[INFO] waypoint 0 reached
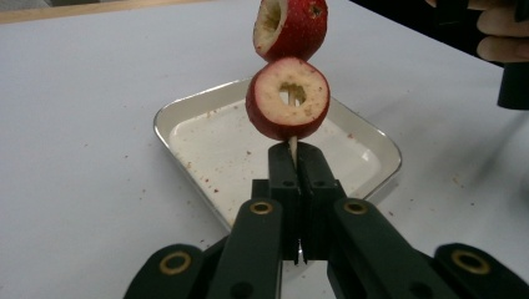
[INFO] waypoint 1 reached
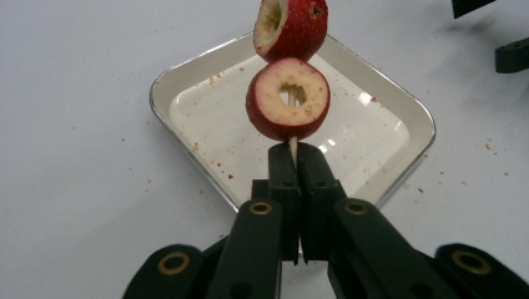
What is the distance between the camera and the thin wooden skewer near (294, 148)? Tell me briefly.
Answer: Estimated at 0.10 metres.
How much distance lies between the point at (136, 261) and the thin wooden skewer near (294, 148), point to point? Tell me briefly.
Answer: roughly 0.10 metres
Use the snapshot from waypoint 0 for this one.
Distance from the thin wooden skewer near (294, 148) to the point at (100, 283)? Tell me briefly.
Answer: roughly 0.12 metres
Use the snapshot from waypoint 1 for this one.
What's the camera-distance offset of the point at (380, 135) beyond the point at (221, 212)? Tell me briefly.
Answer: About 0.04 metres further away.
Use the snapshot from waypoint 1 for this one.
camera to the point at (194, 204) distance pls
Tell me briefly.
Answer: Depth: 0.15 metres.
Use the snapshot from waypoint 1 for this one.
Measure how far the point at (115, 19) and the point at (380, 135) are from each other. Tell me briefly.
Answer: Best guess: 0.24 metres.
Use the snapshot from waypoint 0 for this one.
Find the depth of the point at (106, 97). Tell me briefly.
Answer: Roughly 0.24 metres.
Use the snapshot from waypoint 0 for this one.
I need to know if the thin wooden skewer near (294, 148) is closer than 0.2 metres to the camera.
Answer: Yep
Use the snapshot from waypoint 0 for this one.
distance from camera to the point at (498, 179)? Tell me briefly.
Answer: 0.23 metres.
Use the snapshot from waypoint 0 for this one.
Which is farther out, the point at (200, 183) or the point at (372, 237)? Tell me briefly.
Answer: Probably the point at (200, 183).
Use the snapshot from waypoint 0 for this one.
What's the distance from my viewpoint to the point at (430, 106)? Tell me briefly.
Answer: Somewhere near 0.30 metres.
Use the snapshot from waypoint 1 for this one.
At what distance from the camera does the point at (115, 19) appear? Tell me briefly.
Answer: Approximately 0.23 metres.
